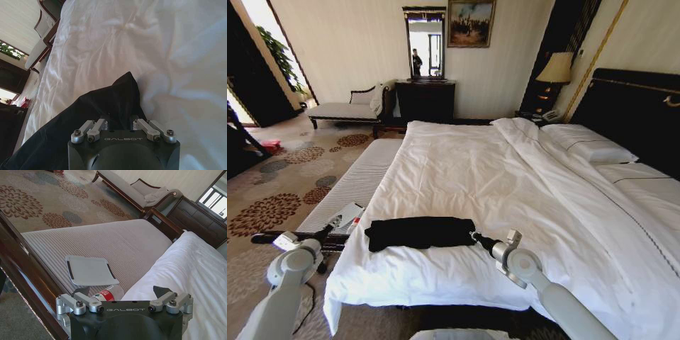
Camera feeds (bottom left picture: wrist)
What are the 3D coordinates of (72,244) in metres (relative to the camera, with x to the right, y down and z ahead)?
(-0.181, -0.052, 0.613)

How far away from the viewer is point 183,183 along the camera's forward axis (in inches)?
119.93

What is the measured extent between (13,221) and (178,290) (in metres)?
1.316

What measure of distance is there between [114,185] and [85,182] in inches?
24.67

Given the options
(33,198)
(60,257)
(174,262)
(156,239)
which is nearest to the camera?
(60,257)

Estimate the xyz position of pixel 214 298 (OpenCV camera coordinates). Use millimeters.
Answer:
(395, 163, 549)

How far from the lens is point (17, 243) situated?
0.318 m

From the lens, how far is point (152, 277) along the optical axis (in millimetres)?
527

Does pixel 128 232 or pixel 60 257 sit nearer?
pixel 60 257

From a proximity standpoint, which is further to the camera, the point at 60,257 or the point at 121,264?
the point at 121,264

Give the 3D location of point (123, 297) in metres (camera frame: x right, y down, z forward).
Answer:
(0.029, 0.132, 0.456)

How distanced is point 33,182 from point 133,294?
208.3 cm

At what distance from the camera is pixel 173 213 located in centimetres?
286.1

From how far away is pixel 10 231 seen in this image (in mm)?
332

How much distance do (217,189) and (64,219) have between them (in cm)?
300.7

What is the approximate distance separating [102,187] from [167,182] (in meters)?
1.543

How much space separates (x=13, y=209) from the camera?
1256mm

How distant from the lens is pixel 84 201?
2234 millimetres

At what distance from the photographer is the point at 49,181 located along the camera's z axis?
2.085m

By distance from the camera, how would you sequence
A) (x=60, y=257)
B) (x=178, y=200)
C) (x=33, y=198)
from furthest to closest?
(x=178, y=200) → (x=33, y=198) → (x=60, y=257)

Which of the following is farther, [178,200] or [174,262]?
[178,200]

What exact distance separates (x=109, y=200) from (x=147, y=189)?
1.020m

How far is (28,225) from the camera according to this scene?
120.4 centimetres
